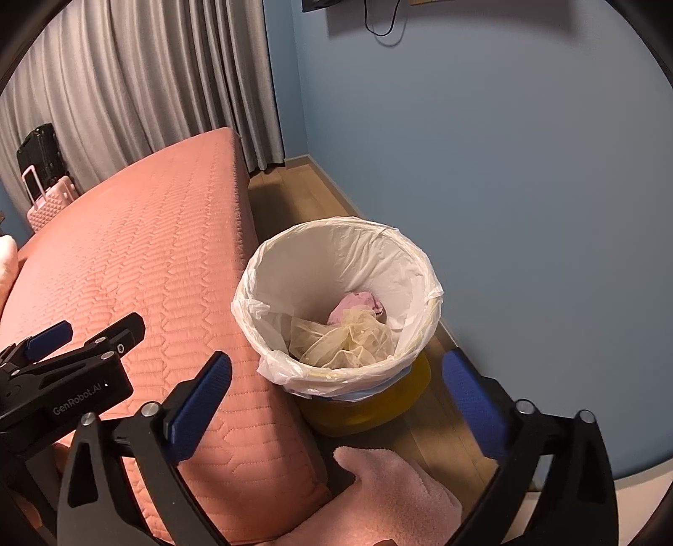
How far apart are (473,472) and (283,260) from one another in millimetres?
744

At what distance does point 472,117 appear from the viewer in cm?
40.0

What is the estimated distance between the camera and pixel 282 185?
153.0 centimetres

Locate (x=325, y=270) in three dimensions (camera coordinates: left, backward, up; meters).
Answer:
(0.021, -0.441, 0.020)

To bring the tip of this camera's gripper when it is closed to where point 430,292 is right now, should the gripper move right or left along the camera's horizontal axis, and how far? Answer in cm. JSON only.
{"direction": "right", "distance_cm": 10.7}

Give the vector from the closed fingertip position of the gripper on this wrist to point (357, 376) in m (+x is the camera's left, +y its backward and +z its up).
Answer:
(-0.017, -0.099, -0.051)

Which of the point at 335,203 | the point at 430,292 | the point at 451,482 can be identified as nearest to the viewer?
the point at 430,292

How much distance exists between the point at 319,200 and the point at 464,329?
1016 millimetres

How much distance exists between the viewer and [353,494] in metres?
0.188

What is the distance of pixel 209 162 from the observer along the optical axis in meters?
0.677

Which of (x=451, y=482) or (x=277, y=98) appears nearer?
(x=451, y=482)

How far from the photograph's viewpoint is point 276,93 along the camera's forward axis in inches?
51.58

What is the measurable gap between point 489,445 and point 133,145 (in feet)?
6.340

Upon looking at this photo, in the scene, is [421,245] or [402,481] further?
[421,245]

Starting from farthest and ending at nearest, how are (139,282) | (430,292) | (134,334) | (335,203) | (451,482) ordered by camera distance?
1. (335,203)
2. (451,482)
3. (139,282)
4. (430,292)
5. (134,334)

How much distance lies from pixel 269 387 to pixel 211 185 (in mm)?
512

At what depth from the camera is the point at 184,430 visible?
61 millimetres

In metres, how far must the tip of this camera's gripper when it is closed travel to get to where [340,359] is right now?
0.236

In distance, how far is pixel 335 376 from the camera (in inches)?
9.05

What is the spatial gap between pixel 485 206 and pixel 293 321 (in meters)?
0.453

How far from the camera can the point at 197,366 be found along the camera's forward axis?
25.7 cm

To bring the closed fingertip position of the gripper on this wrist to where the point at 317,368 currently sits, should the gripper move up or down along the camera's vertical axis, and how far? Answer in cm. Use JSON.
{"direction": "down", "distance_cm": 4.5}

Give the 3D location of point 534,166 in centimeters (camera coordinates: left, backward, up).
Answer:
(-33.8, -31.9, 20.0)

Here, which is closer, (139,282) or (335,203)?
(139,282)

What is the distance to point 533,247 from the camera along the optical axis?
389mm

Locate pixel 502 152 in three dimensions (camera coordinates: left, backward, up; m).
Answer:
(-0.309, -0.376, 0.246)

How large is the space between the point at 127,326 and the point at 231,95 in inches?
66.22
